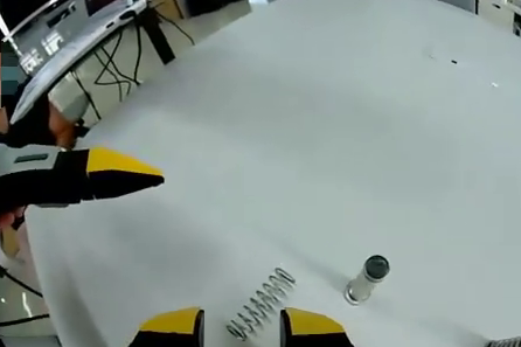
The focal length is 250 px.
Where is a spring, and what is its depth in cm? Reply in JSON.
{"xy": [263, 304], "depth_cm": 15.0}
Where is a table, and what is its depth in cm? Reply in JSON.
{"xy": [353, 104], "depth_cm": 22.1}
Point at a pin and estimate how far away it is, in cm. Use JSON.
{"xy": [366, 279], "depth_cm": 9.1}
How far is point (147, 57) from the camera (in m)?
2.55
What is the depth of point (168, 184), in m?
0.24
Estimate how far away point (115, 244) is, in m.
0.22
